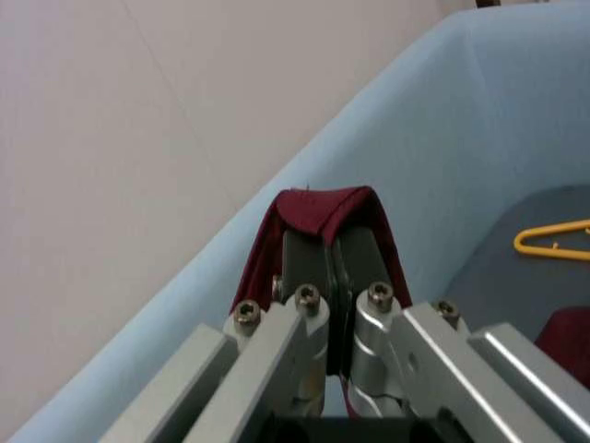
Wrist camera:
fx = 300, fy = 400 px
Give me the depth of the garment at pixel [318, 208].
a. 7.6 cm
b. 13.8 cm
b
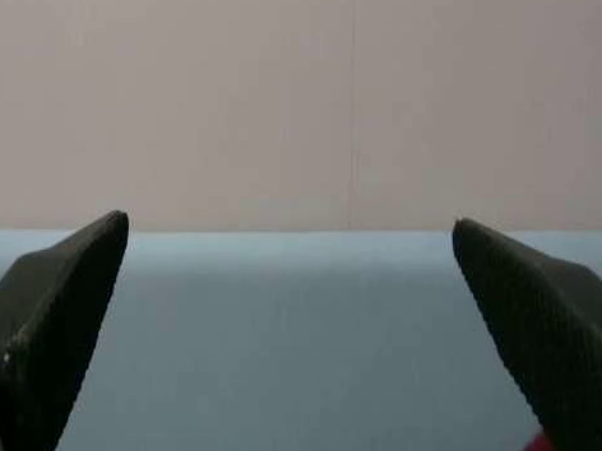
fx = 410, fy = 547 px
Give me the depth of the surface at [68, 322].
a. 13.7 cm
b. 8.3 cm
b
